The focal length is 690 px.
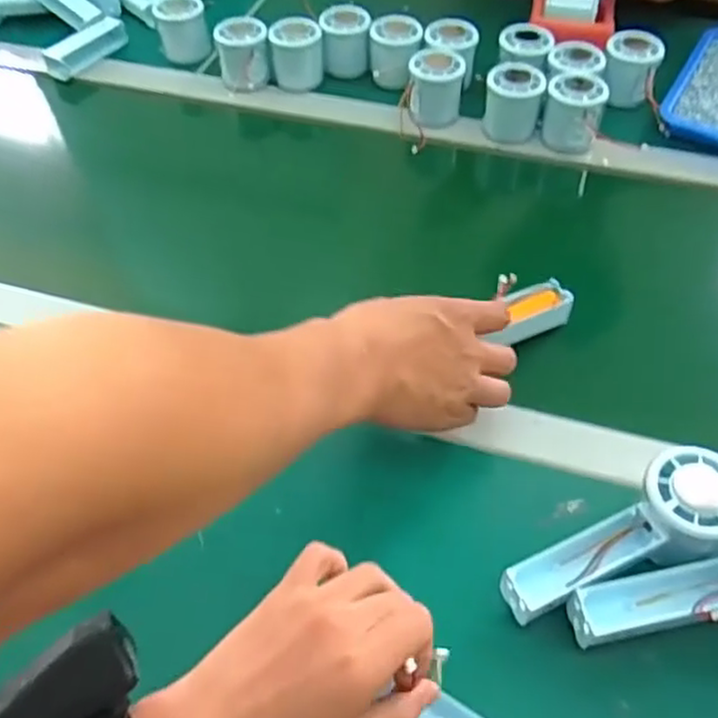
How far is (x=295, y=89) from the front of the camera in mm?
771

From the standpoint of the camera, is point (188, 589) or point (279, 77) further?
point (279, 77)

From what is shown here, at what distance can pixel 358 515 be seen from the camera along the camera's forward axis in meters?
0.481

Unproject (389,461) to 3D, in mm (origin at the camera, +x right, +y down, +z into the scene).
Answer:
(23, 76, 508)

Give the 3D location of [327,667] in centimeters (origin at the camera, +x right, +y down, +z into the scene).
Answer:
(-1.3, 13.1, 29.5)

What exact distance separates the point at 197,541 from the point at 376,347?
181 mm

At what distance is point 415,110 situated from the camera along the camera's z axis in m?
0.710

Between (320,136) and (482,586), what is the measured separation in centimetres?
59.9

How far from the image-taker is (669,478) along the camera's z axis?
1.334ft

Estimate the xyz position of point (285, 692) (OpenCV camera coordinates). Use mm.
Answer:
(-31, 141, 293)

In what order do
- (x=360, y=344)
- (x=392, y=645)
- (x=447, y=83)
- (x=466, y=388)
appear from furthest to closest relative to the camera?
1. (x=447, y=83)
2. (x=466, y=388)
3. (x=360, y=344)
4. (x=392, y=645)

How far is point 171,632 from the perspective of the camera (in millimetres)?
434

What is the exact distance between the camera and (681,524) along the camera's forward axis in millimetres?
391

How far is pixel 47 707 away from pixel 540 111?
2.110 ft

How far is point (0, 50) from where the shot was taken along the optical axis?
0.879m

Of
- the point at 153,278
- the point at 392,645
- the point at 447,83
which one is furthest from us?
the point at 153,278

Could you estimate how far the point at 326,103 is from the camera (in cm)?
77.8

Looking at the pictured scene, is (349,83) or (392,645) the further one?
(349,83)

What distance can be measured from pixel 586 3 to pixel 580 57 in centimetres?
11.9

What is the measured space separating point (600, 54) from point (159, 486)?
68.4cm

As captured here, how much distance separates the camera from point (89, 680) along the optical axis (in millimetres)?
280

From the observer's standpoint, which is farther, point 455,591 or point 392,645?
point 455,591
